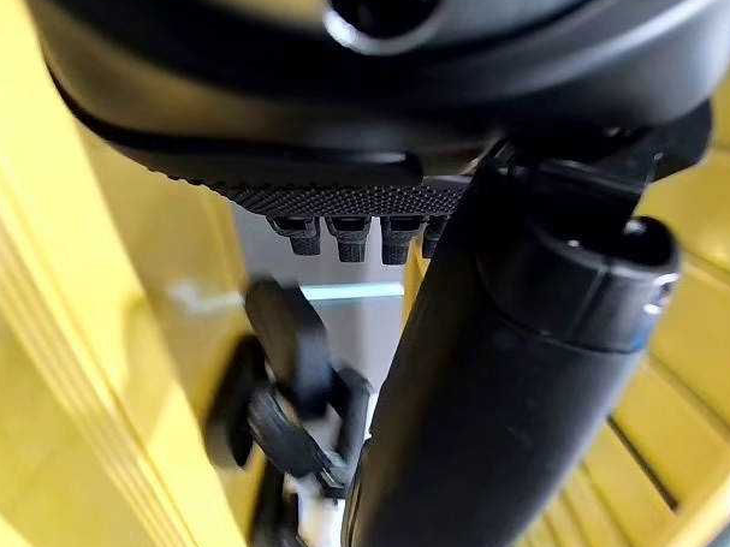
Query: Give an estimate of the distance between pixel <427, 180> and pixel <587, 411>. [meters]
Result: 0.054 m
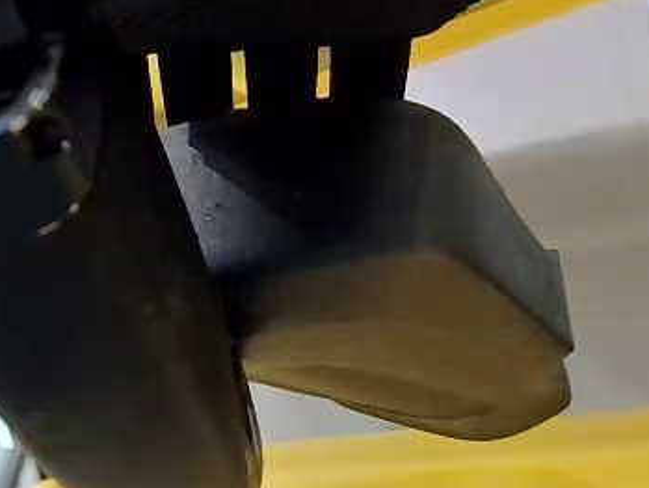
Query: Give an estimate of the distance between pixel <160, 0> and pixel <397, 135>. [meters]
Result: 0.045 m
